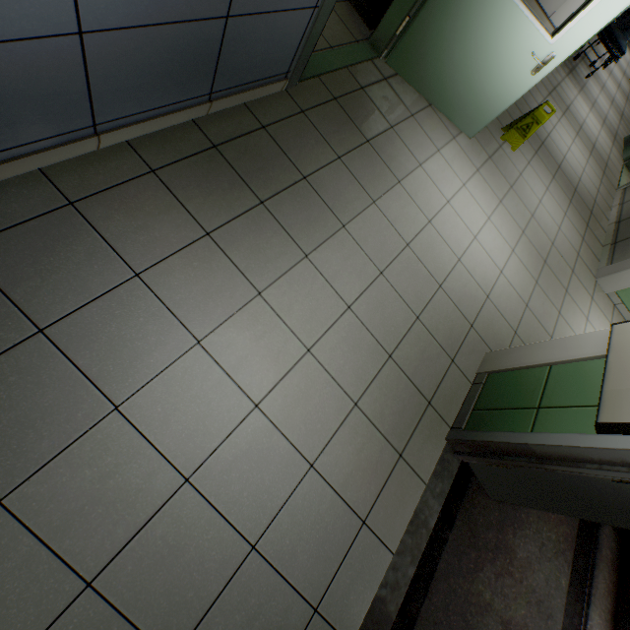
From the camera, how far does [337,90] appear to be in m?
3.09

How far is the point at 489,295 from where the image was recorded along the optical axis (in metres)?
3.33

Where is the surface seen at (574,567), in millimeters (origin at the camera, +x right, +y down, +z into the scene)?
(2237, 2178, 2717)

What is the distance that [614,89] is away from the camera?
983 cm

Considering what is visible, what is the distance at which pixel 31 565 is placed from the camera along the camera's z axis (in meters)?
1.26

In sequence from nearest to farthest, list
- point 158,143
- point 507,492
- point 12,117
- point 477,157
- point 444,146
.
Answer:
point 12,117
point 158,143
point 507,492
point 444,146
point 477,157

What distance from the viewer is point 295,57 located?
98.6 inches

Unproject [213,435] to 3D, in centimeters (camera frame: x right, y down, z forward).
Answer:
(-55, 65, 170)

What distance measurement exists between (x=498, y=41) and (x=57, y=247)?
4304 mm

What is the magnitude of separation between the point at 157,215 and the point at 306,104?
1.80 metres

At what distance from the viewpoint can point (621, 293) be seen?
472 cm

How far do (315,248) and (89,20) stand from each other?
1609 mm

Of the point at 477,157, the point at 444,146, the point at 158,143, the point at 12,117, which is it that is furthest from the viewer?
the point at 477,157

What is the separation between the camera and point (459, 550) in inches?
88.0

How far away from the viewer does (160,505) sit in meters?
1.51

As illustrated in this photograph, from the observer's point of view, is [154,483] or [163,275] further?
[163,275]

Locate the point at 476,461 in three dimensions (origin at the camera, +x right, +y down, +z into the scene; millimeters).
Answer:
(1200, 1083, 2334)

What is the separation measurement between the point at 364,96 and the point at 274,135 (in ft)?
4.60

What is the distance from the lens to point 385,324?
2.52 metres

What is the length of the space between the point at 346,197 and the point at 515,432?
2173 millimetres

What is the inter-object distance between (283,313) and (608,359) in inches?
82.3

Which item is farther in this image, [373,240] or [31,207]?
[373,240]

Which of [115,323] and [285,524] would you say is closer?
[115,323]
